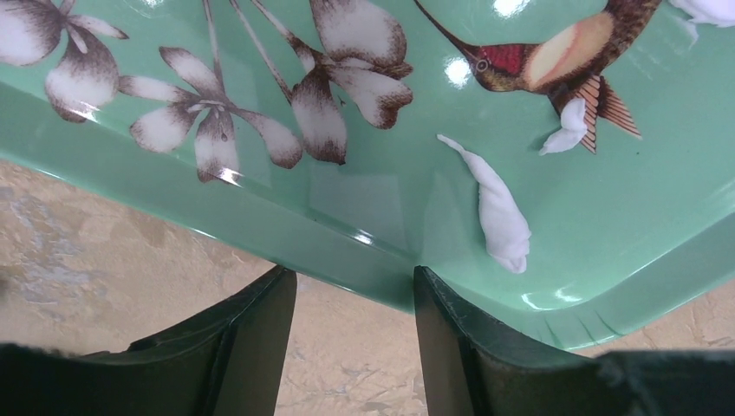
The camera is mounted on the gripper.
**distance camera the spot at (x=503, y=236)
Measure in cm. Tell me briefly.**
14.0 centimetres from the camera.

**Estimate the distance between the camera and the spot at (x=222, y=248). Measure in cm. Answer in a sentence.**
I'd say 14.9 centimetres.

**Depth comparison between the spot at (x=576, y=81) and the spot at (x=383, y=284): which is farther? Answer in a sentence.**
It would be the spot at (x=383, y=284).

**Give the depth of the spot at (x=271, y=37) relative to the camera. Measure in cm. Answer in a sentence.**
The depth is 9.6 centimetres.

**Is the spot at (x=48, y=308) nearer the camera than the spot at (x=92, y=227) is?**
no

